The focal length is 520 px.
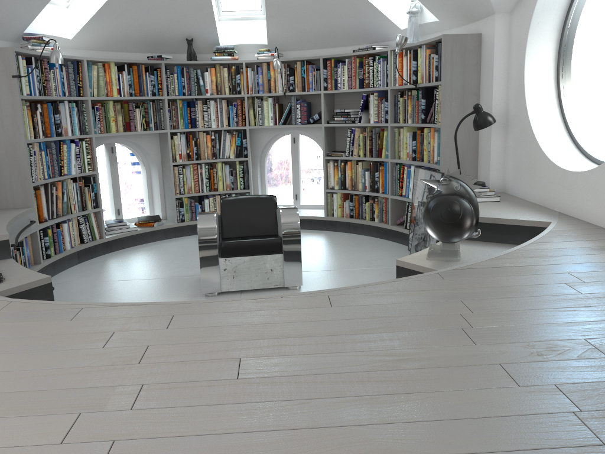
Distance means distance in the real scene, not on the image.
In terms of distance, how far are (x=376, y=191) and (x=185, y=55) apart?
2840mm

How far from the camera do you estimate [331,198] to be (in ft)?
20.7

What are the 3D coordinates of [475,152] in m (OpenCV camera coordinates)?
(1.57, -0.53, 4.74)

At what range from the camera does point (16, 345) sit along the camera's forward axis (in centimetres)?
181

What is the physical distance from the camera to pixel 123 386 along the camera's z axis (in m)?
1.51

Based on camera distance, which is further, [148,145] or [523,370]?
[148,145]

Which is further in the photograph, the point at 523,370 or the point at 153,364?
the point at 153,364

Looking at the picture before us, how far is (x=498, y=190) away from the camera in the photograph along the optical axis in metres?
4.54

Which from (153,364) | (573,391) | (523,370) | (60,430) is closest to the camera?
(60,430)

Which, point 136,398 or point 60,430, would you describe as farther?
point 136,398

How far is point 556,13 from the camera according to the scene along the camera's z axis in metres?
3.92

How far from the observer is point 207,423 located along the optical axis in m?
1.31

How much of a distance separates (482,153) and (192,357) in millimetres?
3689

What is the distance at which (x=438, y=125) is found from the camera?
4759 millimetres

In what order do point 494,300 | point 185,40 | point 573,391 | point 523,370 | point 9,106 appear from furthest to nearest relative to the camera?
point 185,40 > point 9,106 > point 494,300 > point 523,370 > point 573,391

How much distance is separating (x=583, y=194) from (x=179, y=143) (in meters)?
4.36

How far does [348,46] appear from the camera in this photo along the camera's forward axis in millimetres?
6161

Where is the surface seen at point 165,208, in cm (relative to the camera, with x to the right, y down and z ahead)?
(-170, -4, 650)

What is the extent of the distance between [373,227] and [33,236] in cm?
345

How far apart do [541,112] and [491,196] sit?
75 centimetres

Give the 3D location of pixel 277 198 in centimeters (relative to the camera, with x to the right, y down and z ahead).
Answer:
(-142, -75, 3025)

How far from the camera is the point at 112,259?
17.9ft

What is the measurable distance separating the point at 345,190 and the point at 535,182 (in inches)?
98.5
